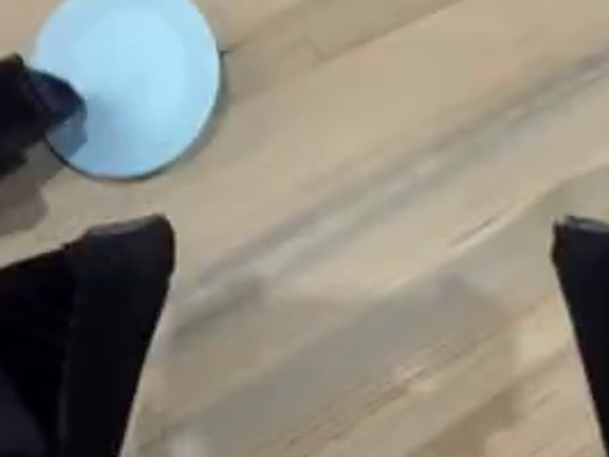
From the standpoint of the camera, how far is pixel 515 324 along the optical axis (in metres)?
0.508

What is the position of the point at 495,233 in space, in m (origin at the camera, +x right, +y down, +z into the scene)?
(0.119, 0.003, 0.519)

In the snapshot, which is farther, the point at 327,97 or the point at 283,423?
the point at 327,97

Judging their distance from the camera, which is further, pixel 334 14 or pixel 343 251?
pixel 334 14

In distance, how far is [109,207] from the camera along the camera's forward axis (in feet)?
1.585

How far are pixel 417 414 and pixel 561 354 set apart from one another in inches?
3.89

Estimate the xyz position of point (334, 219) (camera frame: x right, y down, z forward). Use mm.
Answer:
(18, -6, 504)

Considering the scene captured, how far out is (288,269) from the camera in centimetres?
49.2

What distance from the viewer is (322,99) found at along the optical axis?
52.0cm

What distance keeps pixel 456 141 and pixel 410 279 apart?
0.313 ft

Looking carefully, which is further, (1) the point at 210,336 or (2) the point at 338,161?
(2) the point at 338,161

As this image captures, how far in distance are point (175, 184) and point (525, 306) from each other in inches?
8.77

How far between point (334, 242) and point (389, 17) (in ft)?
0.515

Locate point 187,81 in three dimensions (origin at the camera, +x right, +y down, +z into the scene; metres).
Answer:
(-0.069, -0.088, 0.500)

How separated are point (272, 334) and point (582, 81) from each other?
0.887 ft

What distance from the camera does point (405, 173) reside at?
51.8cm

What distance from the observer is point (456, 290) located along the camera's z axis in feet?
1.661

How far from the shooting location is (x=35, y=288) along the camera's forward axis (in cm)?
16.2

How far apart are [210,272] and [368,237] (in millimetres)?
96

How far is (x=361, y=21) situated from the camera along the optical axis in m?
0.537

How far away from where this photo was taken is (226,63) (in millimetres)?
516
